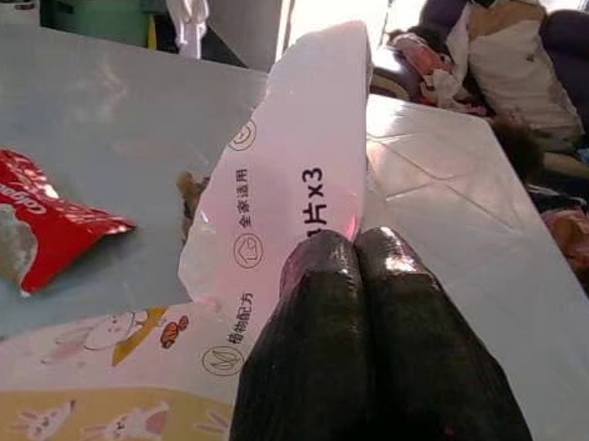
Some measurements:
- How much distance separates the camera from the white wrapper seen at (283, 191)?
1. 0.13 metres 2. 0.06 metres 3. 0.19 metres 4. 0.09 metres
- 1
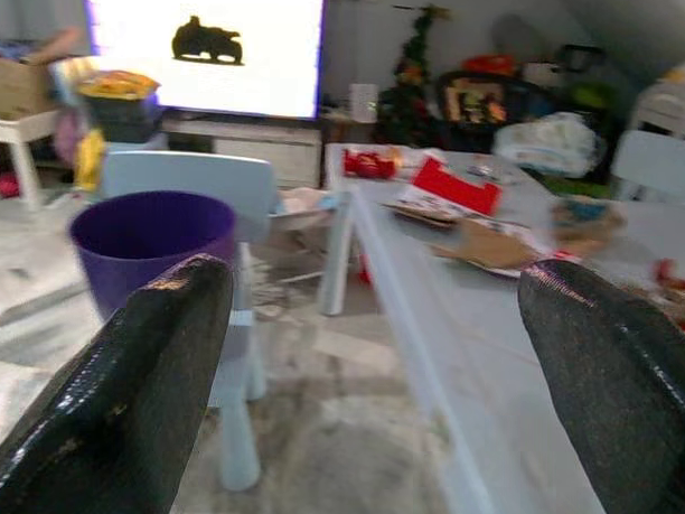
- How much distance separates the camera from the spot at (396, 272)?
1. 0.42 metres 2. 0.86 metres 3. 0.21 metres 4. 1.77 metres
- 1
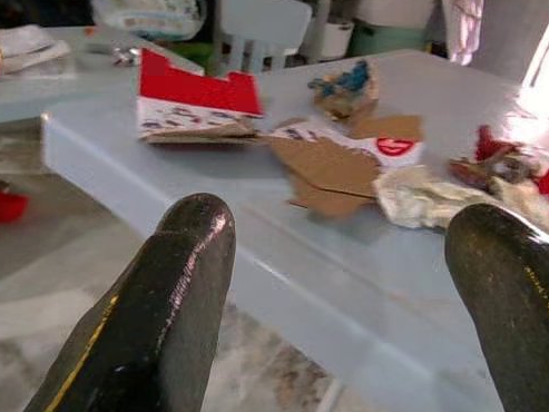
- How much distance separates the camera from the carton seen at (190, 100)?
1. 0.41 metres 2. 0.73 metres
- 1
